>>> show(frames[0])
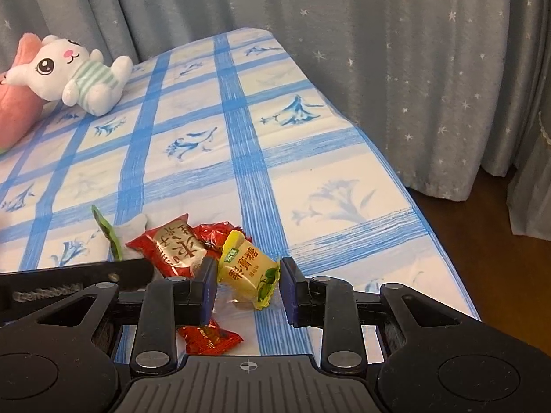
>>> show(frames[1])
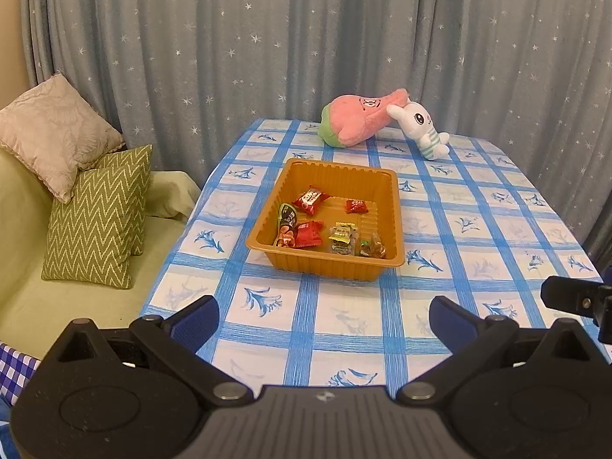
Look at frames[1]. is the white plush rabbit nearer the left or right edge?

right

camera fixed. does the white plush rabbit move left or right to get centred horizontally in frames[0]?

right

